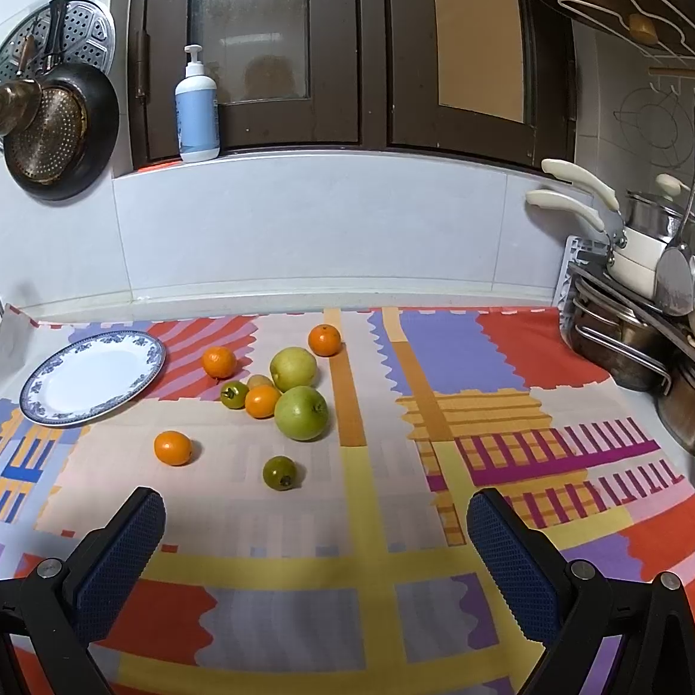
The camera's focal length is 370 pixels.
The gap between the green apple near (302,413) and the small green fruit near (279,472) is 3.7 cm.
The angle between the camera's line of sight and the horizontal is 30 deg.
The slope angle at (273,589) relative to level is 0 deg.
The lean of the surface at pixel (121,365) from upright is 87 deg.
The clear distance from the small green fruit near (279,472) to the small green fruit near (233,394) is 9.9 cm.
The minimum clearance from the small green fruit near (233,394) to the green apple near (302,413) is 5.3 cm.
